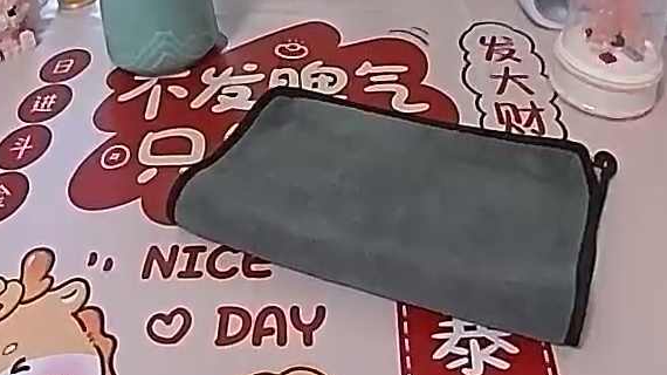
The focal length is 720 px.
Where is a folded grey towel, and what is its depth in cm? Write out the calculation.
Position in the image: (398, 211)
Edges: (212, 153), (595, 251)
Apparent size = √((595 - 212)² + (251 - 153)²) = 395 px
Physical size ≈ 30.1 cm
Distance from the camera = focal length · physical size / apparent size = 720 · 30.1 / 395 = 54.9 cm
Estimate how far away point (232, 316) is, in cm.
47.1
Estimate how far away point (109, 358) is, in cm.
45.0
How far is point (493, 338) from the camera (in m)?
0.450
